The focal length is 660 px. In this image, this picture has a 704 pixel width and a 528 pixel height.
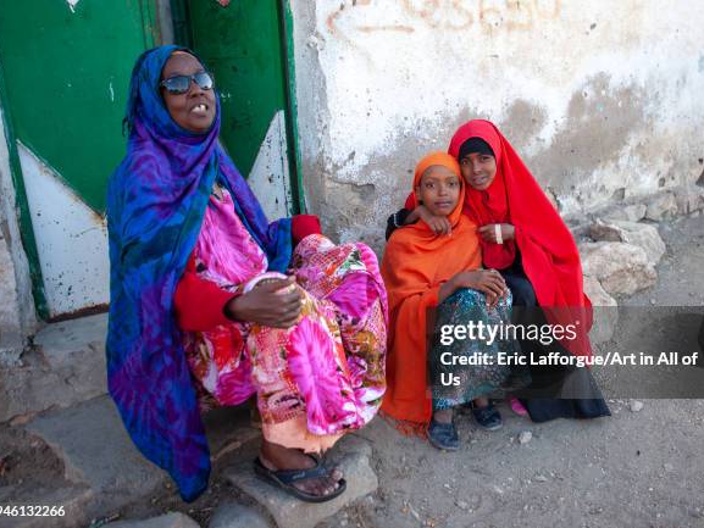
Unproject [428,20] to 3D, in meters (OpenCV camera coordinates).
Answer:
(0.38, -1.21, 3.25)

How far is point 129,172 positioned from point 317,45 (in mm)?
1265

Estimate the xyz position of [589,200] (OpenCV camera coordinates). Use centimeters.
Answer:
(156, -41, 427)

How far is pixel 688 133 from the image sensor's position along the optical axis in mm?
4768

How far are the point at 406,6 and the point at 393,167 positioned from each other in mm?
769

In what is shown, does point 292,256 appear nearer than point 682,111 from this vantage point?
Yes

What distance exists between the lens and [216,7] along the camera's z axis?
3.24 meters

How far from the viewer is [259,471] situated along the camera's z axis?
7.24 ft

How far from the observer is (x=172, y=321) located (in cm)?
197

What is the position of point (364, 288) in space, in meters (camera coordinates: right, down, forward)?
(0.04, 0.09, 2.28)

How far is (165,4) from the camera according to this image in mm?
3391

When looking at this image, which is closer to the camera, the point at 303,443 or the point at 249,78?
the point at 303,443

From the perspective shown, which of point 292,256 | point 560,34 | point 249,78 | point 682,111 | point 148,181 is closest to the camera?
point 148,181

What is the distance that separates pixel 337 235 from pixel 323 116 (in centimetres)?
57

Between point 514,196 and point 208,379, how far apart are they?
1.48 meters

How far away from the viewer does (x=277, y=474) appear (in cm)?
216

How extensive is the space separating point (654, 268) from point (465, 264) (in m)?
1.93

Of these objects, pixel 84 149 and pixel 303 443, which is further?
pixel 84 149

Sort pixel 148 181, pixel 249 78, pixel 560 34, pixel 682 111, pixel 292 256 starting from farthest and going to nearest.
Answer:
pixel 682 111, pixel 560 34, pixel 249 78, pixel 292 256, pixel 148 181

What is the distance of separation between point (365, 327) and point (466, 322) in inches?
16.3

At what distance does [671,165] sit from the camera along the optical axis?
15.5ft

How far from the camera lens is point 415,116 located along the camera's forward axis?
330 centimetres

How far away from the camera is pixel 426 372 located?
258cm
